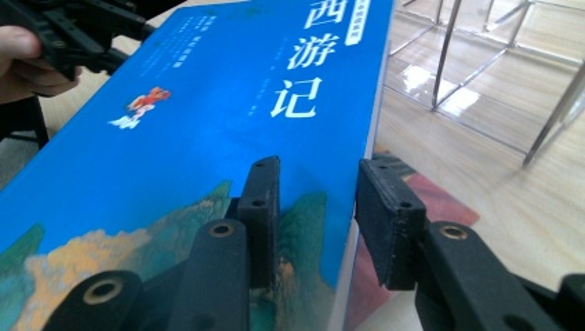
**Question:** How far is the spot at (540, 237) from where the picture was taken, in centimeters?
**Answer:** About 18.0 centimeters from the camera.

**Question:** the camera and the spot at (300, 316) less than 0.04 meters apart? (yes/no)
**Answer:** no

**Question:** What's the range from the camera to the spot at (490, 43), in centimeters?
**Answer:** Its depth is about 29.3 centimeters.

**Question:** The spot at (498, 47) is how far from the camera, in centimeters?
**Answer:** The depth is 28.7 centimeters.

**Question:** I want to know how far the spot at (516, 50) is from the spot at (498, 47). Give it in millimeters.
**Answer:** It's about 15 millimeters.

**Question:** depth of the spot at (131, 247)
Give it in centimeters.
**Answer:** The spot at (131, 247) sits about 9.8 centimeters away.

